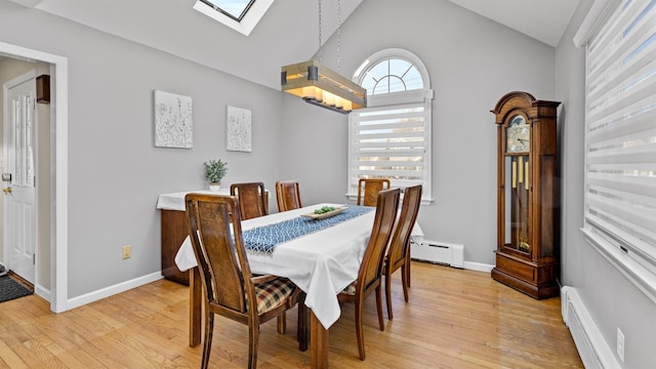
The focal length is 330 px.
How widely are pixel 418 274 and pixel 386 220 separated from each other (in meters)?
1.87

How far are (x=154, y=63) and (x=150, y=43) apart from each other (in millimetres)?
183

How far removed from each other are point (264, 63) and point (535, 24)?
312 cm

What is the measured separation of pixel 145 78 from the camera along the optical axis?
130 inches

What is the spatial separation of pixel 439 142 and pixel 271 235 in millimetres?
2667

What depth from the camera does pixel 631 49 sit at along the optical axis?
1546 millimetres

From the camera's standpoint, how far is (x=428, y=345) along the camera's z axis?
2.23 meters

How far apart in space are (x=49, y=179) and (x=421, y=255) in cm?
386

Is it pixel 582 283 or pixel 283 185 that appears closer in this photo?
pixel 582 283

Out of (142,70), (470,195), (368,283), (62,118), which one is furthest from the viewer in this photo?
(470,195)

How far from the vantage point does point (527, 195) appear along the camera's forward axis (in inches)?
125

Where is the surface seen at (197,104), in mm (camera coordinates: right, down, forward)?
(-1511, -930, 3854)

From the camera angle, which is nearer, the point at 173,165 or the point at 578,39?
the point at 578,39

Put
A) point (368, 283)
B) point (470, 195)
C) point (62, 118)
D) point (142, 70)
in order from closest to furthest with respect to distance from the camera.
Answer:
1. point (368, 283)
2. point (62, 118)
3. point (142, 70)
4. point (470, 195)

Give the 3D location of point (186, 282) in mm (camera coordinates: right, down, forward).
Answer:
(-1423, 981, 3340)

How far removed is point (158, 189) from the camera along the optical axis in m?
3.47

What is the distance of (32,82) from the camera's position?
3088 mm

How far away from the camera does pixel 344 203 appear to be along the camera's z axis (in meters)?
4.75

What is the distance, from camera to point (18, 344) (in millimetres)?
2221

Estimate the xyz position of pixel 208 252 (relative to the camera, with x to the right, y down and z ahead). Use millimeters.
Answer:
(-633, 361, 1766)

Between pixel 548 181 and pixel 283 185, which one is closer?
pixel 548 181

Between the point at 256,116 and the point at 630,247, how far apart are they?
4.25 metres

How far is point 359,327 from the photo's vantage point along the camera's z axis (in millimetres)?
2041
